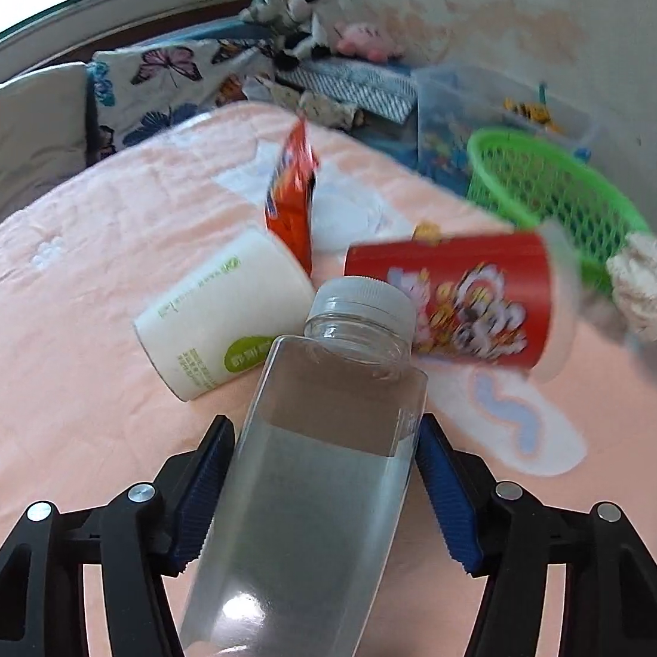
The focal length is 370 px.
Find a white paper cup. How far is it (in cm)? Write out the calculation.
Position in the image: (218, 322)
Opposite edges: (156, 369), (298, 263)
Size in the image = √((298 - 156)² + (369 - 263)²) = 177 px
Real size ≈ 8.3 cm
Depth = focal length · real size / size in the image = 370 · 8.3 / 177 = 17.4 cm
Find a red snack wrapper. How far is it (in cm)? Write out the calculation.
Position in the image: (294, 176)
Opposite edges: (267, 193), (312, 196)
Size in the image = √((312 - 267)² + (196 - 193)²) = 45 px
Real size ≈ 2.1 cm
Depth = focal length · real size / size in the image = 370 · 2.1 / 45 = 17.3 cm
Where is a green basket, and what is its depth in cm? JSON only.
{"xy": [523, 179], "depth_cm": 41.7}
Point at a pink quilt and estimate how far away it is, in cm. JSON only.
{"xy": [18, 389], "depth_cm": 19.6}
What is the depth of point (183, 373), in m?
0.163
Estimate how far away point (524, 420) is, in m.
0.186
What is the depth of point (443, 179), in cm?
83.0
